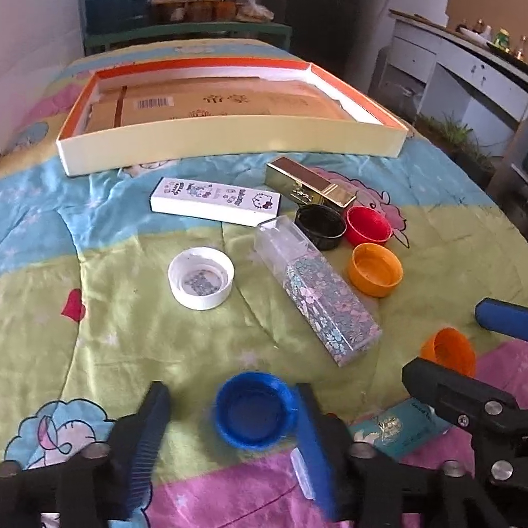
Query: Can you confirm whether the white cap near (200, 274) is wider than 1 centimetre?
Result: yes
Query: is the blue cap near (257, 408) down or up from the white cap near (200, 274) in the frame
Result: down
Query: Relative to the blue cap near (257, 408), is the white box near (225, 203) up or down in the image?
Result: up
